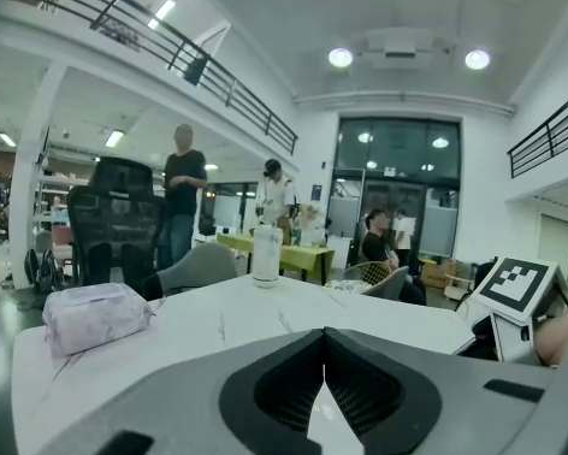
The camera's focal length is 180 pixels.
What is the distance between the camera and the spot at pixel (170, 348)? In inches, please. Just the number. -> 9
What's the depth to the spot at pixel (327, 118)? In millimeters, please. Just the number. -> 5266
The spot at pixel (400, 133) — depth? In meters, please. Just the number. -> 4.37
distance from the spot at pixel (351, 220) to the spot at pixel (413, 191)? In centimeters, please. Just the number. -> 194
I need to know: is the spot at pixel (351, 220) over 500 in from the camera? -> no
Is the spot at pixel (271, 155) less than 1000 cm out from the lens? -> yes
